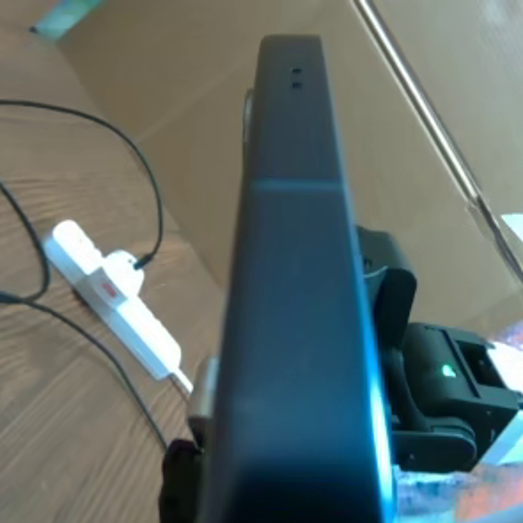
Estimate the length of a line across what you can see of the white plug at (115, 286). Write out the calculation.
True size: about 20.5 cm
Opposite edges: (59, 224), (180, 358)
Size in pixels = sqrt((180 - 59)^2 + (358 - 224)^2) = 181 px
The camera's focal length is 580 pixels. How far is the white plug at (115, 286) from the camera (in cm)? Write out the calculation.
Depth = focal length * true size / size in pixels = 580 * 20.5 / 181 = 65.7 cm
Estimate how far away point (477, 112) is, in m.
0.870
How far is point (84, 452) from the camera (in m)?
0.505
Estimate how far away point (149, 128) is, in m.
0.977
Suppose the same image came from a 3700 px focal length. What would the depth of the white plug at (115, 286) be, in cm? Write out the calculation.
Depth = focal length * true size / size in pixels = 3700 * 20.5 / 181 = 419.1 cm
